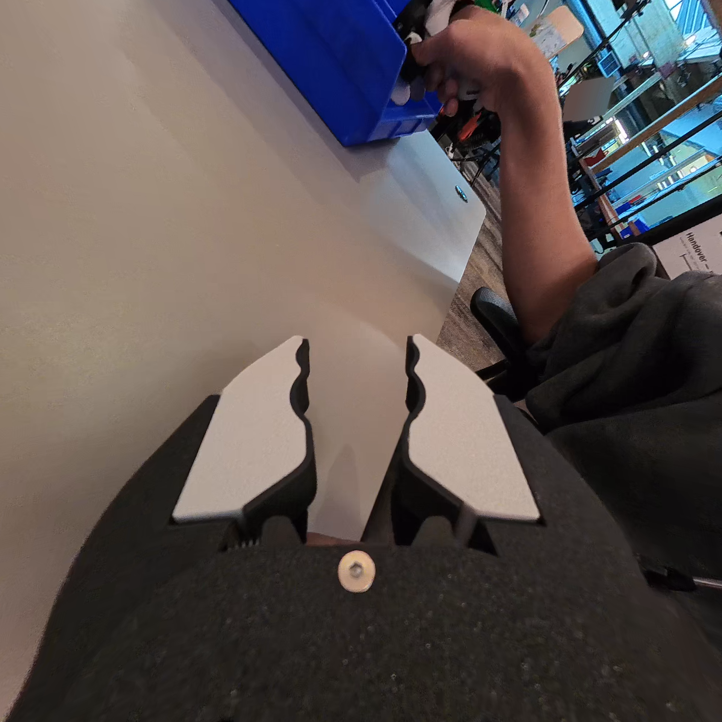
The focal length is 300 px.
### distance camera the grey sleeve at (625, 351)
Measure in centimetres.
The depth is 27.6 centimetres.

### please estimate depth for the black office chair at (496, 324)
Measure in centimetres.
About 40.5 centimetres from the camera.

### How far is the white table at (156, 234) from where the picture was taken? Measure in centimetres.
Around 16.8 centimetres.

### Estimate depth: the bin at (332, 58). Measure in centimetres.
Close to 28.9 centimetres.

